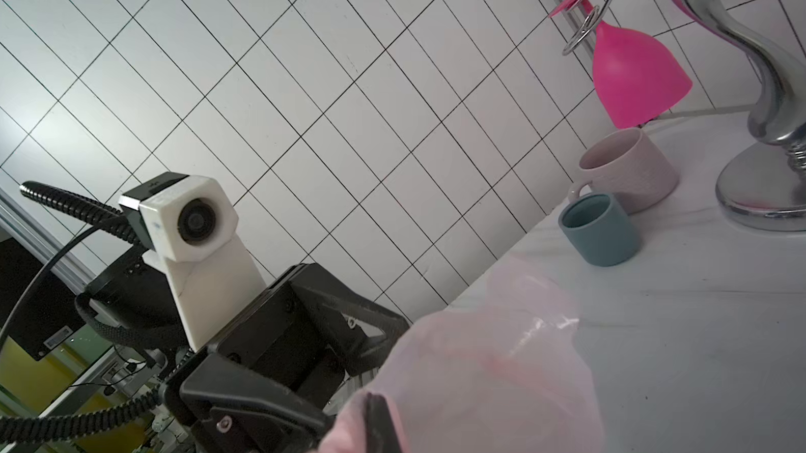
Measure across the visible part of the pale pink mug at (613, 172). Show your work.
Actual size ~ 12.1 cm
Opposite edges: (593, 145), (641, 210)
Apparent size = sqrt((641 - 593)**2 + (210 - 145)**2) = 81 px
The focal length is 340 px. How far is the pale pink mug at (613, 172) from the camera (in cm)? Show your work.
Distance = focal length * actual size / apparent size = 340 * 12.1 / 81 = 50.8 cm
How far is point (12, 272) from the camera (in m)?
0.668
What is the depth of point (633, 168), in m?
0.481
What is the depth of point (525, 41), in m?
0.665
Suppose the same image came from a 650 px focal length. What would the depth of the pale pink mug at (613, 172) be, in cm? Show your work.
Distance = focal length * actual size / apparent size = 650 * 12.1 / 81 = 97.1 cm
